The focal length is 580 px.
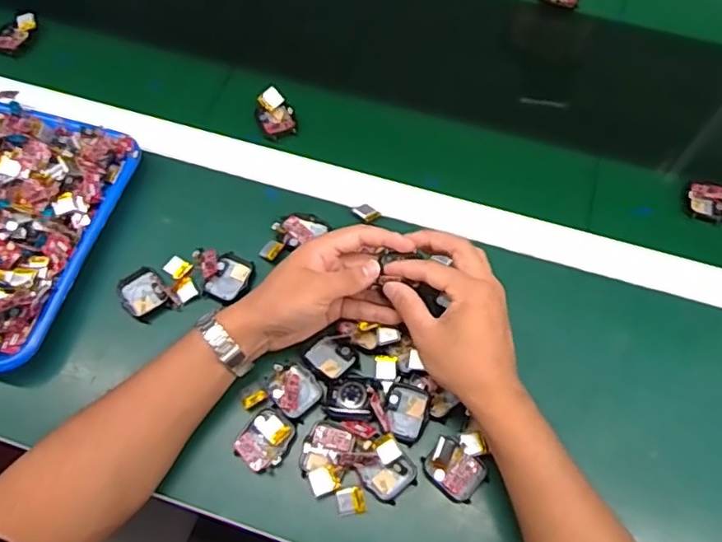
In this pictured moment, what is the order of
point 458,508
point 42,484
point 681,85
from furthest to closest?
point 681,85
point 458,508
point 42,484

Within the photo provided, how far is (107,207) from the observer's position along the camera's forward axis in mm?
533

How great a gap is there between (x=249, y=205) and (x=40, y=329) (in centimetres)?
21.0

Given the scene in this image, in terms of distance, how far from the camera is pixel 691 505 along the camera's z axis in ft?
1.465

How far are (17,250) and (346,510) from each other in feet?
1.197

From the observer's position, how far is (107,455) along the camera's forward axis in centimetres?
41.4

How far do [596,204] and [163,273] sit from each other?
41.5 centimetres

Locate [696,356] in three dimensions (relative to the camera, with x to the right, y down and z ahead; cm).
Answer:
(28.8, 7.3, 49.6)

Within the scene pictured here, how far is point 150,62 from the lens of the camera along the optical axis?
2.131 feet

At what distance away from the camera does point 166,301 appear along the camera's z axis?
1.681 ft

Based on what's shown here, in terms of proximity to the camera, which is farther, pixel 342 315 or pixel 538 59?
pixel 538 59

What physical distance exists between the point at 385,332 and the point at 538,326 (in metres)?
0.136

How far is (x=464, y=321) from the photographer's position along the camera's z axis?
1.360 feet

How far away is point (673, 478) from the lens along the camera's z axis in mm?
453

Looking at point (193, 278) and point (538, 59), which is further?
point (538, 59)

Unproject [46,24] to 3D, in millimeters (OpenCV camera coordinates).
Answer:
(-356, -279, 653)

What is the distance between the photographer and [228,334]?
44.1cm

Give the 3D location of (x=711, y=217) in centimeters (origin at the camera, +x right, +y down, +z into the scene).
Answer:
(33.4, -5.1, 55.0)

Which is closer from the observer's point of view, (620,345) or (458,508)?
(458,508)

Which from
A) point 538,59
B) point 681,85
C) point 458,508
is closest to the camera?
point 458,508

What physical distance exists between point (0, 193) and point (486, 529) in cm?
50.7

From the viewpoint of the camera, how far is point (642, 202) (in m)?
0.565

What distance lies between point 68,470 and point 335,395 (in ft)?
0.656
